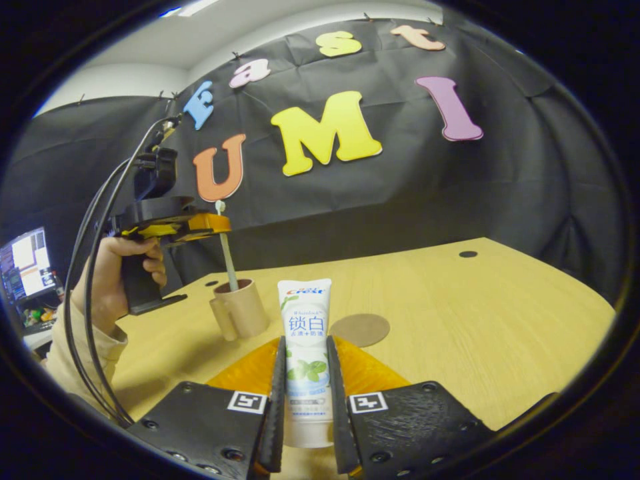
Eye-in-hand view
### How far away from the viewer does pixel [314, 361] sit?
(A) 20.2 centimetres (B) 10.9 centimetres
(B) 10.9 centimetres

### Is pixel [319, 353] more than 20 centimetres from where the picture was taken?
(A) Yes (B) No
(B) No

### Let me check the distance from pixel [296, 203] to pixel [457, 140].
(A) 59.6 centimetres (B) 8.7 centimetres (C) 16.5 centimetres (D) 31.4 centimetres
(A) 59.6 centimetres

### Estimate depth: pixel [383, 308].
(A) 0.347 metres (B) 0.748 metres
(A) 0.347 metres

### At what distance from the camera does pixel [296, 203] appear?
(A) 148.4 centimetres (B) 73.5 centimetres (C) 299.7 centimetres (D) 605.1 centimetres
(B) 73.5 centimetres

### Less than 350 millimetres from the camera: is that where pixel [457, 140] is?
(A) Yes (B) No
(B) No

